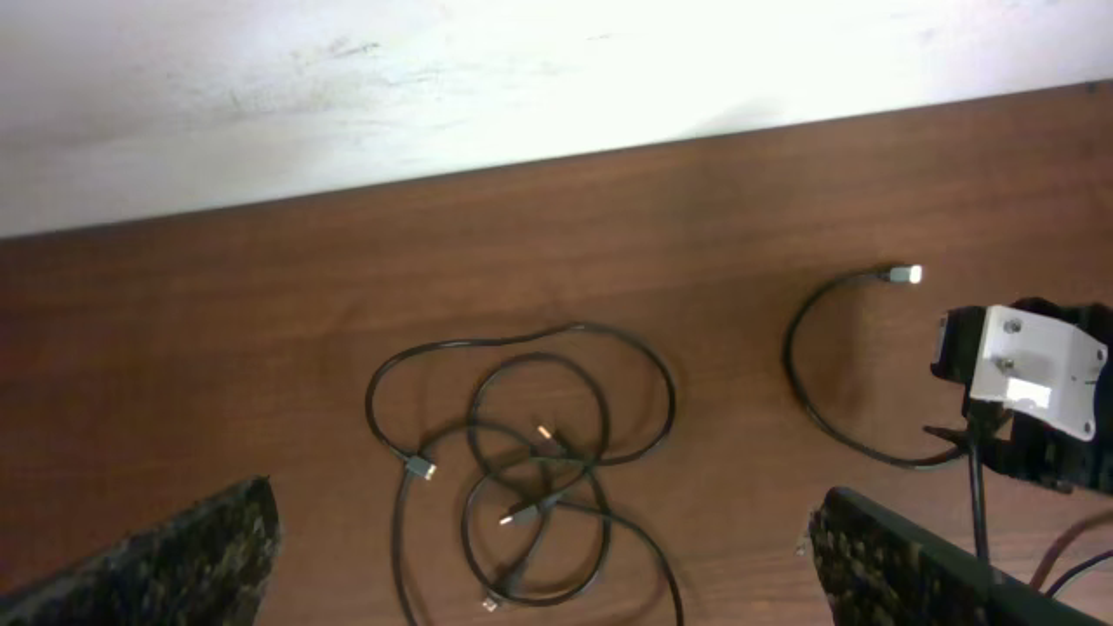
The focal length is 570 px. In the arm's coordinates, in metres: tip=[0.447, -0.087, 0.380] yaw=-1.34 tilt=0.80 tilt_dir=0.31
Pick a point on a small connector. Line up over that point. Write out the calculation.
Small connector: pixel (419, 466)
Where the gripper would land: (592, 513)
Error right in the image ≈ -0.147 m
Error up in the image ≈ 0.036 m
Image right, in the arm's axes = (cos(yaw), sin(yaw)) = (cos(-1.34), sin(-1.34)) = (0.229, -0.973)
Image up, in the arm's axes = (-sin(yaw), cos(yaw)) = (0.973, 0.229)
Move = error right × image right + error up × image up = -0.147 × (0.229, -0.973) + 0.036 × (0.973, 0.229) = (0.001, 0.151) m
New position = tip + move = (0.447, -0.087) + (0.001, 0.151) = (0.448, 0.064) m
Length of the move = √(0.001² + 0.151²) = 0.151 m
Lined up to begin with (within 0.02 m)? 0.151 ≥ 0.02, so no
